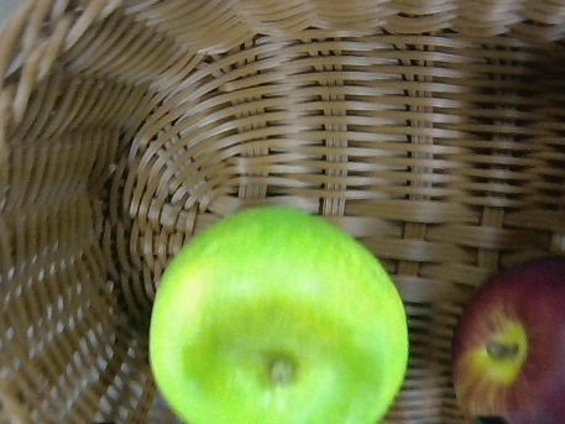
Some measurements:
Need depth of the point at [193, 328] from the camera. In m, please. Maybe 0.177 m.
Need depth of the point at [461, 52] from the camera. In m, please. Maybe 0.219 m.
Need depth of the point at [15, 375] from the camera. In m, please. Maybe 0.186 m.
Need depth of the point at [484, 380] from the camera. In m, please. Maybe 0.204 m.
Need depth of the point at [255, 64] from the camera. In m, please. Maybe 0.214 m.
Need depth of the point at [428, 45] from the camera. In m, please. Maybe 0.217 m.
